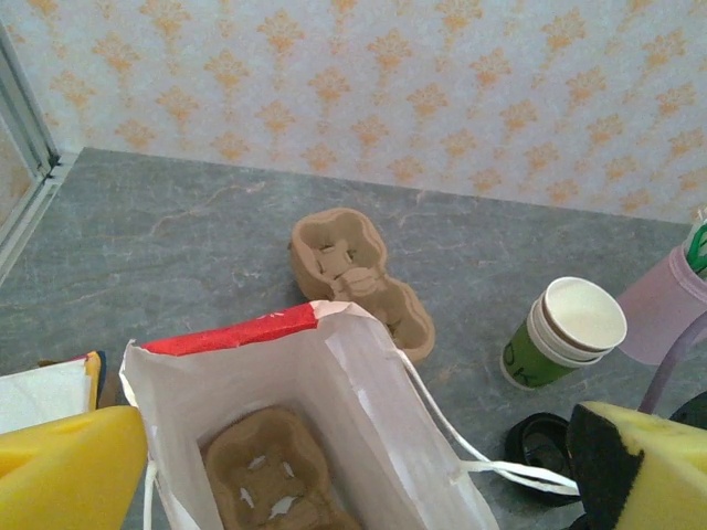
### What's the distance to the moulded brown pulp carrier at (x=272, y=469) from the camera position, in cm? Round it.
44 cm

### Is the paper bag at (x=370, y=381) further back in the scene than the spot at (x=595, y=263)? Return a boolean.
False

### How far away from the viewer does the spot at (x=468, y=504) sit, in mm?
214 mm

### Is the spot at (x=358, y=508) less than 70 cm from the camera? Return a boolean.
True

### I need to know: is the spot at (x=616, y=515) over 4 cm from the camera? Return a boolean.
True

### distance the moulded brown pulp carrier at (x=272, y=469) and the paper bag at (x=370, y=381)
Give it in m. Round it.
0.23 m

